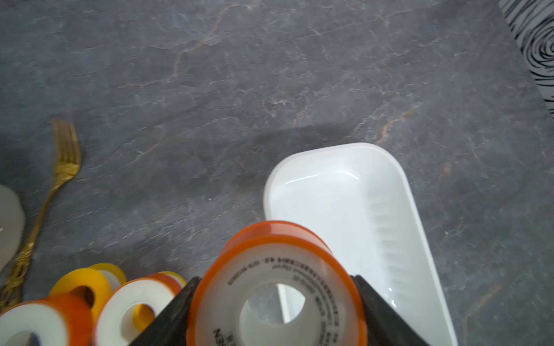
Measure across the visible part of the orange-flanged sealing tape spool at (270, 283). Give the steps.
True size ~ 5.8 cm
Edges: (199, 283), (353, 283)
Apparent size = 353 - 199 = 154 px
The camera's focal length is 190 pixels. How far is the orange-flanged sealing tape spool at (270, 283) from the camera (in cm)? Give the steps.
Distance = focal length * true size / apparent size = 190 * 5.8 / 154 = 7.2 cm
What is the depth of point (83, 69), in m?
0.262
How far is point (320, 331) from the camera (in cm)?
7.6
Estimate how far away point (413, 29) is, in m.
0.353
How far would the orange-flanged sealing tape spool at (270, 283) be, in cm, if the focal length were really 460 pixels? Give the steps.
Distance = focal length * true size / apparent size = 460 * 5.8 / 154 = 17.3 cm
